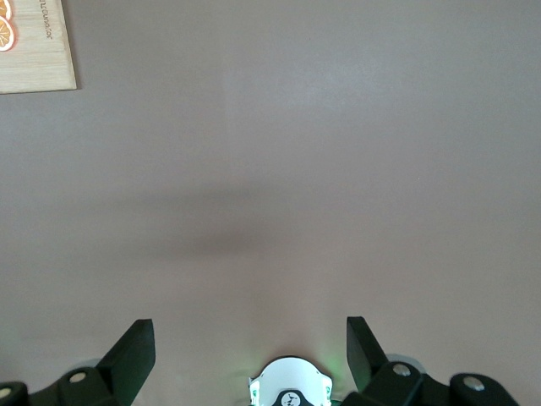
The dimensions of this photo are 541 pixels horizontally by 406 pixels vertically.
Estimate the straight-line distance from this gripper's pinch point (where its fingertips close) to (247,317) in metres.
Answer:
0.590

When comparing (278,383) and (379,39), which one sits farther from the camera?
(278,383)

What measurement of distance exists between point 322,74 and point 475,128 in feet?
1.019

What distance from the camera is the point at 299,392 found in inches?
26.15

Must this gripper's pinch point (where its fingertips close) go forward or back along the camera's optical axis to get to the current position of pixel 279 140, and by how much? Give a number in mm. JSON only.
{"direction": "forward", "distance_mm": 469}

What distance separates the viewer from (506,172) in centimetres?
63.6

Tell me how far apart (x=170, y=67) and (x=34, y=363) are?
2.435ft

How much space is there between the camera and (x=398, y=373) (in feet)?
0.333

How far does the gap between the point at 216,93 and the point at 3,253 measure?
0.573 metres

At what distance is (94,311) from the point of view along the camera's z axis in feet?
2.378

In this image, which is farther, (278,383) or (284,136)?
(278,383)

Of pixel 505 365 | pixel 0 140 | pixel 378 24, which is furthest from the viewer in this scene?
pixel 505 365

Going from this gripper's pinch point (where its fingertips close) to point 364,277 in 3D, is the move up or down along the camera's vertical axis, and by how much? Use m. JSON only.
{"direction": "down", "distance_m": 0.094}

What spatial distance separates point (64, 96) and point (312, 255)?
579 millimetres

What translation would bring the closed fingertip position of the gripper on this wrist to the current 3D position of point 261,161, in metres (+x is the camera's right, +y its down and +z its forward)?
(-0.011, -0.144, 0.478)

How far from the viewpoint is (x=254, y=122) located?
0.625 metres

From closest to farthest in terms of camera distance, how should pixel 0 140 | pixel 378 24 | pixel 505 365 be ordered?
1. pixel 378 24
2. pixel 0 140
3. pixel 505 365

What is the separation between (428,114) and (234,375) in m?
0.698

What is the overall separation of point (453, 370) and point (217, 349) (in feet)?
1.777

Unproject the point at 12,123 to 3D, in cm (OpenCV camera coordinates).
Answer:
(-50.9, -15.9, 63.3)

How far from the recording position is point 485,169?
25.06 inches

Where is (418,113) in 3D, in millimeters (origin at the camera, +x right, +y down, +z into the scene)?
(277, -171, 616)

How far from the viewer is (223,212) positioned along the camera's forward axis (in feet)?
2.189

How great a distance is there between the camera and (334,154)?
636 millimetres

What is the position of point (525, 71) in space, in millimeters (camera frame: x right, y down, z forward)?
(463, -244, 595)

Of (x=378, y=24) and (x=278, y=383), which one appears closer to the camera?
(x=378, y=24)

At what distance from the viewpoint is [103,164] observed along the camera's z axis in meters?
0.649
